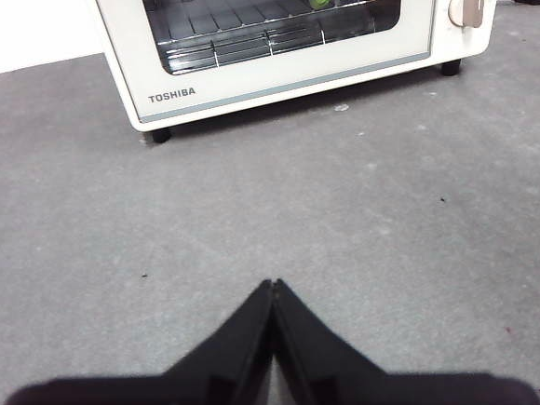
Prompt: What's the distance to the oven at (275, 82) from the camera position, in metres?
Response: Around 0.402 metres.

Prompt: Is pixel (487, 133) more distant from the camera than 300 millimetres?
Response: Yep.

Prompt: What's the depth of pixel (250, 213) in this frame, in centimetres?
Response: Around 32.4 centimetres.

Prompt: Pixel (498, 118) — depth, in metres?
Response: Around 0.384 metres.

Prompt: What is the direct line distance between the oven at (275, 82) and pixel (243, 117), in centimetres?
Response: Around 6.2 centimetres.

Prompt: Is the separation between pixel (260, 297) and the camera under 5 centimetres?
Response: Nope.

